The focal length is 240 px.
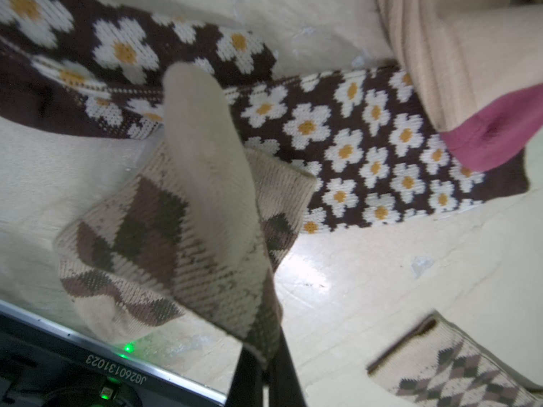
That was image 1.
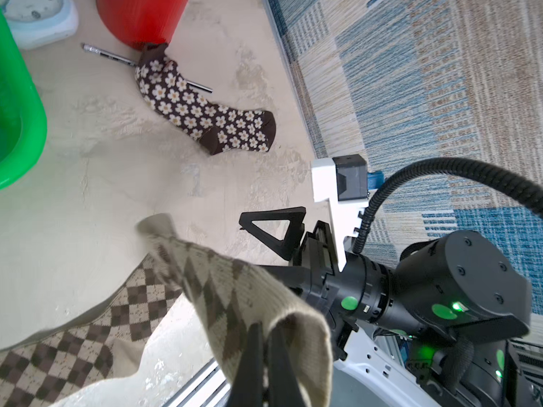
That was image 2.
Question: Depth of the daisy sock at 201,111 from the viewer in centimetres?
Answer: 42.3 centimeters

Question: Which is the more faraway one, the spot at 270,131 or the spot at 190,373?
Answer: the spot at 270,131

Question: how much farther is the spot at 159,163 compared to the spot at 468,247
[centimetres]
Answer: 19.7 centimeters

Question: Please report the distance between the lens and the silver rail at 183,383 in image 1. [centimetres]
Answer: 18.9 centimeters

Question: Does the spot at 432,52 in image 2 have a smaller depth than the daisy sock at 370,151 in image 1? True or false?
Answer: false

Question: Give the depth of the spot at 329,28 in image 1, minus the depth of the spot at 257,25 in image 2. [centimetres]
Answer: -41.4 centimeters

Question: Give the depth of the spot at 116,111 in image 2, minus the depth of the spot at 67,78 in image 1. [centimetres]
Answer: 27.0 centimeters

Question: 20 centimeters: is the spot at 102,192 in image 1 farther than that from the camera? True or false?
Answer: false

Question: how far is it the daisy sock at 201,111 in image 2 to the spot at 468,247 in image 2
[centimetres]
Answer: 40.8 centimeters

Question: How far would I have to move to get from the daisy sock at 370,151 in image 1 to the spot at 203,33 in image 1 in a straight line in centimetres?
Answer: 8.9 centimeters

